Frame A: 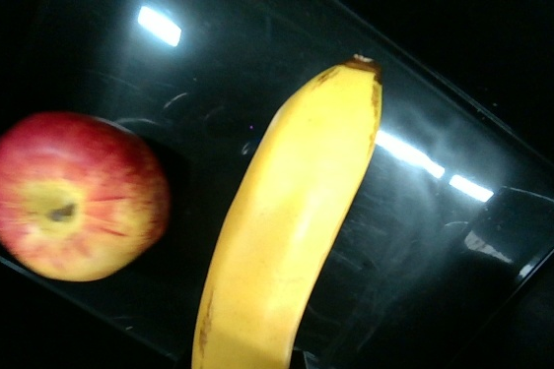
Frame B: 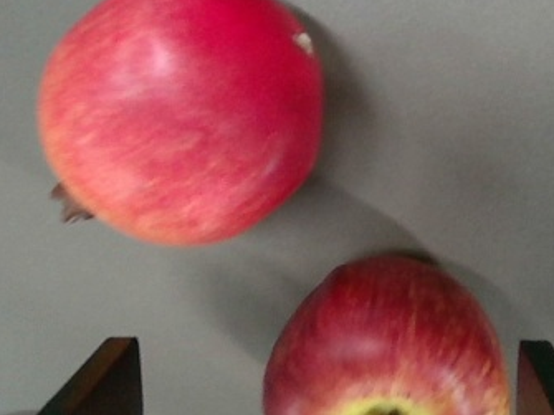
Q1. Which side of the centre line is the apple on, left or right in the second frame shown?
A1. right

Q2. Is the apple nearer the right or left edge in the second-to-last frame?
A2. left

